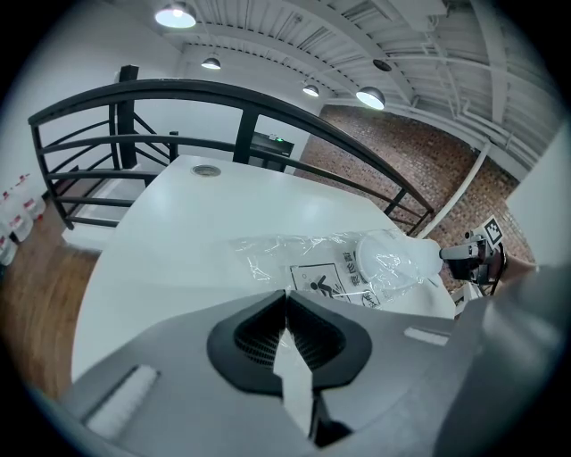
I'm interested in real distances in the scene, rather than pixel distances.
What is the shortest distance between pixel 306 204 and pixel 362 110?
4.936 metres

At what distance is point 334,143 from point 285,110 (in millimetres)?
289

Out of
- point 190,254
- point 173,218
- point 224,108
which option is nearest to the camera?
point 190,254

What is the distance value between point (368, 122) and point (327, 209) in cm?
444.6

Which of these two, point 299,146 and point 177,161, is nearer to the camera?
point 177,161

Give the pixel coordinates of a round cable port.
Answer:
(206,170)

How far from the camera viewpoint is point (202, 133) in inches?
127.13

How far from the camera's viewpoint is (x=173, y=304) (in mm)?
90

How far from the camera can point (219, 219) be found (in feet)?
0.611

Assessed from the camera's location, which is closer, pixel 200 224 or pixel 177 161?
pixel 200 224

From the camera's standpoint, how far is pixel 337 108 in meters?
3.874

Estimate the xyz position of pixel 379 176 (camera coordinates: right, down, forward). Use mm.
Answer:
(2272, -1213, 2763)

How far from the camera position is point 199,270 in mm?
123

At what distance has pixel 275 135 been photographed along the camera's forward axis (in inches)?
184.13

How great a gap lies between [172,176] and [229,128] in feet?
15.420

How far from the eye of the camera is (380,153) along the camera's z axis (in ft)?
8.834

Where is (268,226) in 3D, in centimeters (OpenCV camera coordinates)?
(-2.6, 0.0, 21.3)

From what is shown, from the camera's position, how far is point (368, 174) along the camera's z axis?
3.055m

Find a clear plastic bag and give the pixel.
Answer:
(285, 254)
